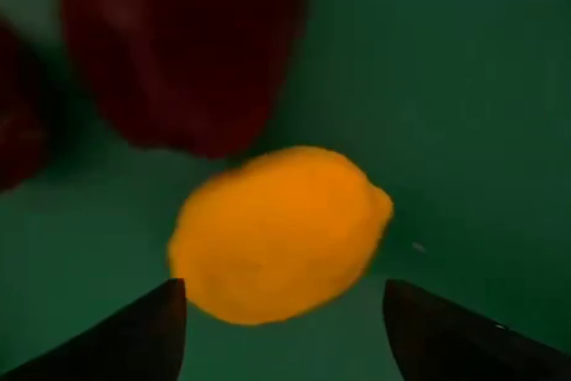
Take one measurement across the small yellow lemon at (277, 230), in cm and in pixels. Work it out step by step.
Physical size ≈ 4.8 cm
Edges: (244, 164), (316, 308)
Apparent size = √((316 − 244)² + (308 − 164)²) = 161 px
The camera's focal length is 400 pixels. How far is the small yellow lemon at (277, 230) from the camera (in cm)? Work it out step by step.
Depth = focal length × physical size ÷ apparent size = 400 × 4.8 ÷ 161 = 11.9 cm
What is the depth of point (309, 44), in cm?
13.9
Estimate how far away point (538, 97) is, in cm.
13.5
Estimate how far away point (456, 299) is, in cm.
15.0
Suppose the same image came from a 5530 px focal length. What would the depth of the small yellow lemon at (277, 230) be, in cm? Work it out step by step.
Depth = focal length × physical size ÷ apparent size = 5530 × 4.8 ÷ 161 = 164.9 cm
